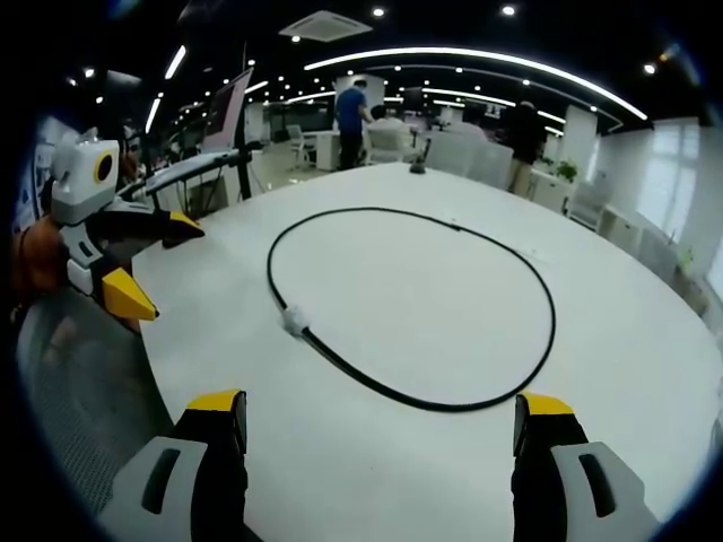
<question>How far back from the lens is the surface at (x=403, y=159), in millimetres?</question>
<answer>It's about 2492 mm away.</answer>
<question>The surface at (x=314, y=364) and the surface at (x=446, y=417): which one is nearer to the camera?</question>
<answer>The surface at (x=446, y=417) is in front.</answer>
<question>Can you measure the surface at (x=391, y=146) to the surface at (x=314, y=364), in millimetres?</question>
<answer>Around 2756 mm.</answer>
<question>The surface at (x=391, y=146): more than 1600 mm from the lens or not? Write 1 for yes and 0 for no.</question>
<answer>1</answer>
<question>How far from the surface at (x=219, y=246) is the surface at (x=440, y=456), in millimetres?</question>
<answer>My estimate is 462 mm.</answer>
<question>Tell me how far into the scene the surface at (x=219, y=246) sits, measured from the camera. In millimetres, please.</question>
<answer>About 383 mm.</answer>
